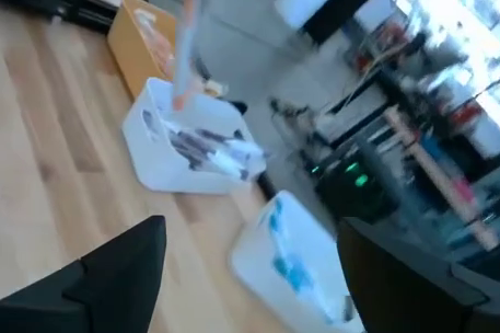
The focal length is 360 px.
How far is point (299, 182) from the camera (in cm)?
306.3
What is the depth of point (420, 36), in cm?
348.8
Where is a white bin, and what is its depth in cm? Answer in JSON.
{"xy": [300, 287], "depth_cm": 48.4}
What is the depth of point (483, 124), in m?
3.568
